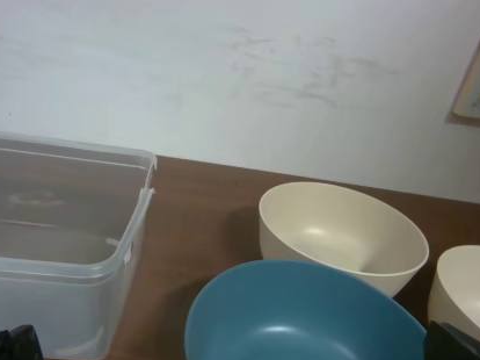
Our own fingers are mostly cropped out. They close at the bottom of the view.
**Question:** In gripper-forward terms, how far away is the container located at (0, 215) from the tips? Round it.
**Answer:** 0.29 metres

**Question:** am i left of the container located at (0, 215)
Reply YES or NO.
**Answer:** NO

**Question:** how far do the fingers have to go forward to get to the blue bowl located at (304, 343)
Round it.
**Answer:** 0.16 metres

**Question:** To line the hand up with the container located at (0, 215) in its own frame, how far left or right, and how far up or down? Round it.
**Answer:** 0.24 metres left / 0.10 metres down

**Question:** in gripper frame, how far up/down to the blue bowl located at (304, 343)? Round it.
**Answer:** 0.15 metres down

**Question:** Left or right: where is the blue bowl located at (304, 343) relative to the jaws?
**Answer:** right

